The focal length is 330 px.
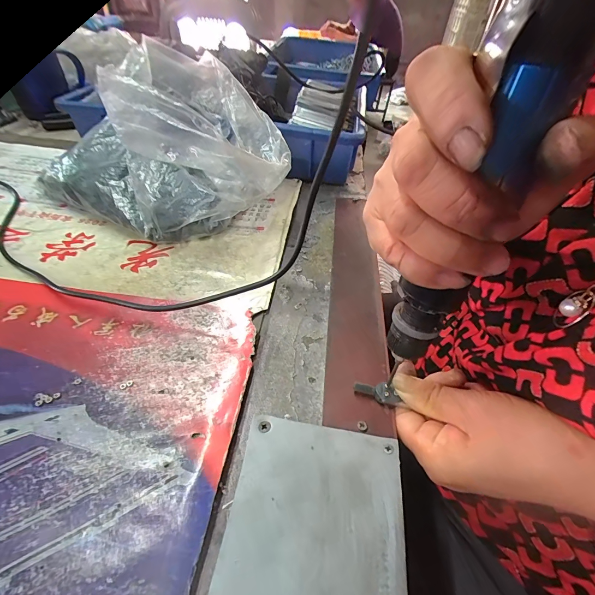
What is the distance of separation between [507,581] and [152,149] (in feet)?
1.64

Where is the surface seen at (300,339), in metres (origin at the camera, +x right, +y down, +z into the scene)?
(0.003, 0.035, 0.275)

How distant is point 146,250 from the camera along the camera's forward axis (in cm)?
34.6

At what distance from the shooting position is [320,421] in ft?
0.74

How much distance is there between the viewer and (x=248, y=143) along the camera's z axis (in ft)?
1.30

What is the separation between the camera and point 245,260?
0.34m

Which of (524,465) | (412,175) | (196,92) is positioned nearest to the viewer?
(412,175)

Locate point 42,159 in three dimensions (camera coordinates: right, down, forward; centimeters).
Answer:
(-36.6, -19.9, 46.8)

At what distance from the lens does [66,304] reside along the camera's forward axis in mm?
288

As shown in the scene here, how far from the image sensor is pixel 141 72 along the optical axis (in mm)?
347

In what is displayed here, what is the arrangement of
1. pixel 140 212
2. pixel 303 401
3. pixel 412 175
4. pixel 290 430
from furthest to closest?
pixel 140 212
pixel 303 401
pixel 290 430
pixel 412 175

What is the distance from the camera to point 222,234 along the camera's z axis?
36.8 cm

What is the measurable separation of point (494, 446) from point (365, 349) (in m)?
0.11

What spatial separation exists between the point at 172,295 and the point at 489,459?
26.7 cm

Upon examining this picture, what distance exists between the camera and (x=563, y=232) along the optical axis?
179 mm

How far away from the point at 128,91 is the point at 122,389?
278mm

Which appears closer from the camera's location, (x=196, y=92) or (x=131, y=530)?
(x=131, y=530)

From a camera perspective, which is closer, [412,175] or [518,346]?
[412,175]

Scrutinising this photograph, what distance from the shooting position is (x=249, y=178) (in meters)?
0.34

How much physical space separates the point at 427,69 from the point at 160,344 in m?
0.25

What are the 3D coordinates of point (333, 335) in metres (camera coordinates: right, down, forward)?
(0.031, 0.033, 0.276)

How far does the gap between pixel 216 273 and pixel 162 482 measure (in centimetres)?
19.1

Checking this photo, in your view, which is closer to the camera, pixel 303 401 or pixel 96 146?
pixel 303 401
